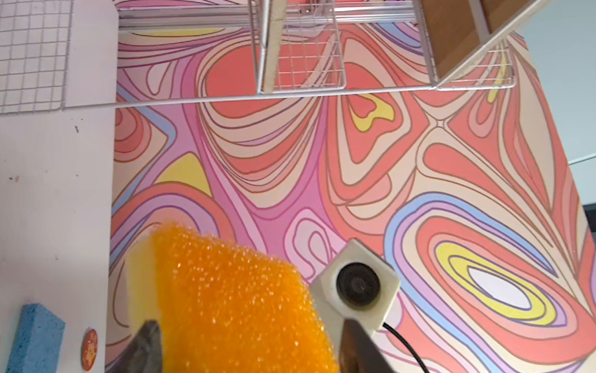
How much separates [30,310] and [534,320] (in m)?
0.837

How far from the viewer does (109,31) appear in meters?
0.659

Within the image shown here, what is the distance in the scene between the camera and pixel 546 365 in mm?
816

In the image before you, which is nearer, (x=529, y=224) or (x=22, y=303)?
(x=22, y=303)

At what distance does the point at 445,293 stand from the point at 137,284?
30.29 inches

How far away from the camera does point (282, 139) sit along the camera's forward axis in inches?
31.74

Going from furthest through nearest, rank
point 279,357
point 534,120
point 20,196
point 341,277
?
point 534,120
point 20,196
point 341,277
point 279,357

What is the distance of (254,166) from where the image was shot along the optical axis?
787 millimetres

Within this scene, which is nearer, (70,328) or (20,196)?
(20,196)

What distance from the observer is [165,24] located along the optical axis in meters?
0.799

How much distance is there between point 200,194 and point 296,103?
0.270m

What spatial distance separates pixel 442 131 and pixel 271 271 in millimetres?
799

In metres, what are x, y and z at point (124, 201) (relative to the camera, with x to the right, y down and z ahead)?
(-0.342, 0.025, 0.738)

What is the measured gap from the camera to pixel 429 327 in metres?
0.792

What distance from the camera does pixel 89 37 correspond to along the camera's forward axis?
0.560 m

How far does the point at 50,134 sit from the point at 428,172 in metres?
0.696

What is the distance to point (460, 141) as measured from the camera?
868mm

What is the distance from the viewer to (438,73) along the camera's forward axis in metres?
0.353

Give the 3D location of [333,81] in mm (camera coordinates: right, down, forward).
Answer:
(73, -218, 846)

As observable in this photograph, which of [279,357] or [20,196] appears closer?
[279,357]

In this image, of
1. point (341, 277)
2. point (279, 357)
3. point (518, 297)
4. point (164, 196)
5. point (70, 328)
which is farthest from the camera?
point (518, 297)

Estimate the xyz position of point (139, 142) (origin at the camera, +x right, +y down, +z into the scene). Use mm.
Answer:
(-327, -85, 760)

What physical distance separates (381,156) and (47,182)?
0.617 metres
